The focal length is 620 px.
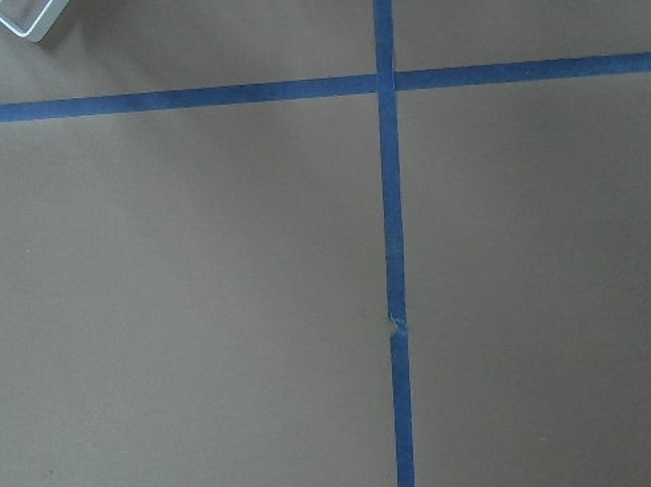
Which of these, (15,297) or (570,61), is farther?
(15,297)

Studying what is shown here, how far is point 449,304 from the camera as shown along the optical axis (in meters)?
0.35

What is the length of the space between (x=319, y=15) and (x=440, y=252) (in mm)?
145

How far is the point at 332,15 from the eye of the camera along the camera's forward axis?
33.2 cm

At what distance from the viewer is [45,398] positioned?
0.36 meters

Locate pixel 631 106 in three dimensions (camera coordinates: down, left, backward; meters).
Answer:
(-0.072, -0.160, -0.333)

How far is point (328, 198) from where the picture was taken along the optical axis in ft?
1.13

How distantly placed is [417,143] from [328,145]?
0.158 ft

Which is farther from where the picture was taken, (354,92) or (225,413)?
(225,413)

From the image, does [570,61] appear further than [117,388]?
No

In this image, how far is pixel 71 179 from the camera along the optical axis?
34.7 cm

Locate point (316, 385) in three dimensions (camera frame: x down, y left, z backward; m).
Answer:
(0.082, 0.005, -0.356)

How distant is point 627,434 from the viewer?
1.160 ft

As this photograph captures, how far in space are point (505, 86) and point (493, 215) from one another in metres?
0.07

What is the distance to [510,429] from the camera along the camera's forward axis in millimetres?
355

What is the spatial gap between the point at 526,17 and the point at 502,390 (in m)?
0.20

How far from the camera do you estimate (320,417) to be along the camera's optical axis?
35.8 cm

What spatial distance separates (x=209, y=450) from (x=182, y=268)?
0.360 feet

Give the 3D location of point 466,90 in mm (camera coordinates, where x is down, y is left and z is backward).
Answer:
(-82, -75, -334)

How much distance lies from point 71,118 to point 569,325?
0.30 m

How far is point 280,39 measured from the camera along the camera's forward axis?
334 mm
